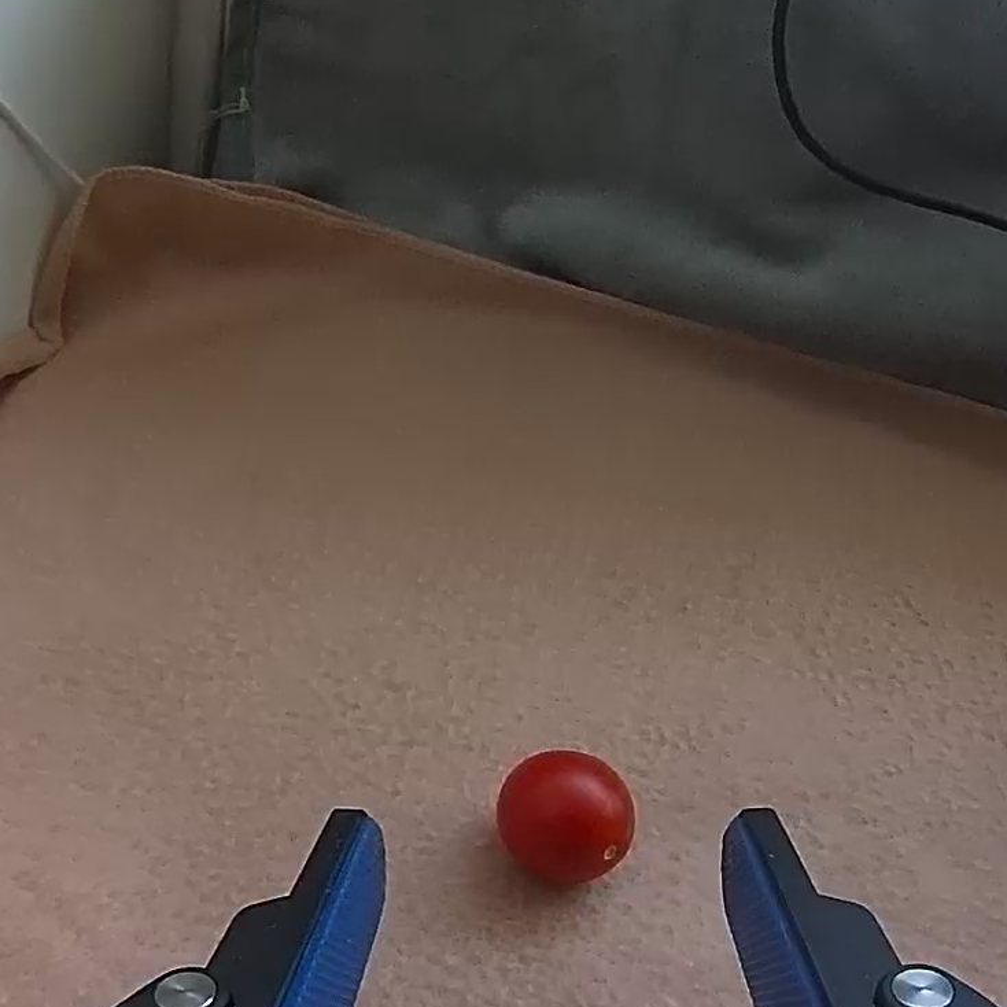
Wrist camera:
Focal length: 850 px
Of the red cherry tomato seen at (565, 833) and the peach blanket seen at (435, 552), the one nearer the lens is the red cherry tomato.
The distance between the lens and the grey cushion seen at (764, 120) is 9.4 in.
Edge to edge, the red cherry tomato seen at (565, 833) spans 1.0 in.
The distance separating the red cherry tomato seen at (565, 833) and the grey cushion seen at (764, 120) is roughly 9.1 in.
